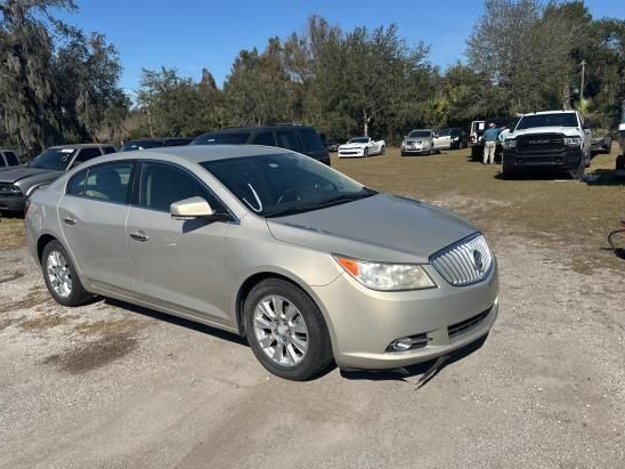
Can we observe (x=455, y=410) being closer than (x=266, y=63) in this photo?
Yes

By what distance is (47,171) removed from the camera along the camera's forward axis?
12429 mm

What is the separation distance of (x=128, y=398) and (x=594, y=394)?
3.13 meters

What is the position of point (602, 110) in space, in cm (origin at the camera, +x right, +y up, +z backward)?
(2955, 1266, -5419)

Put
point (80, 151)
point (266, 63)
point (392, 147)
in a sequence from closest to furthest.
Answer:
point (80, 151)
point (392, 147)
point (266, 63)

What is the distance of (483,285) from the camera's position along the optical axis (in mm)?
3658

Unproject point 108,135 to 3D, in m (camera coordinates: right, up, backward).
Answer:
(-13.92, 6.78, -36.37)

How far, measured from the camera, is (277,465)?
2924 millimetres

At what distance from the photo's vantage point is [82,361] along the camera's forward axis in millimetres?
4352

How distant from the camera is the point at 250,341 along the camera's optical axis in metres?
3.96

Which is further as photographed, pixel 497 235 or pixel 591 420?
pixel 497 235

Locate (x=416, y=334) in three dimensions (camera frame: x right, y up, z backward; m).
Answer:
(0.65, -0.63, -3.33)

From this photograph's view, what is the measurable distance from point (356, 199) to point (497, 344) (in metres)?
1.62

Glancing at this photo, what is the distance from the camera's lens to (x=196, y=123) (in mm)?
52030

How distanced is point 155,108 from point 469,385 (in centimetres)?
5211

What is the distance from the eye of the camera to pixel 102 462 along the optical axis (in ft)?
9.96

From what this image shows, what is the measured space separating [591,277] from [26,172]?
11651 mm

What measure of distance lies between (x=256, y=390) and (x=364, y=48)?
45.5 m

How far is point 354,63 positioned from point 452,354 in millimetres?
44663

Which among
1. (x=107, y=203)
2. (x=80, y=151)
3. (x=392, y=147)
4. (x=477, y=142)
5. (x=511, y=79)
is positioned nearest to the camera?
(x=107, y=203)

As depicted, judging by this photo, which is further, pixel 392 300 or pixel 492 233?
pixel 492 233

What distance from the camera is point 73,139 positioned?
3244 cm

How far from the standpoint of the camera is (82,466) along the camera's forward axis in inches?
119
